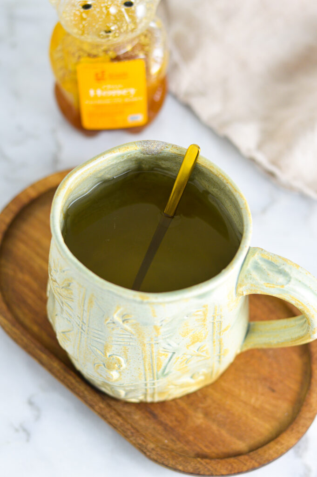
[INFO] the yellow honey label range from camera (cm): 51.8
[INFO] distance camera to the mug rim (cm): 34.1
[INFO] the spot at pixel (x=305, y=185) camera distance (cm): 54.0
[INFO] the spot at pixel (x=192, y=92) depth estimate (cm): 58.1
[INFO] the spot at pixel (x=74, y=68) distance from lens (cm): 50.9
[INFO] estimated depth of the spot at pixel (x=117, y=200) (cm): 40.9
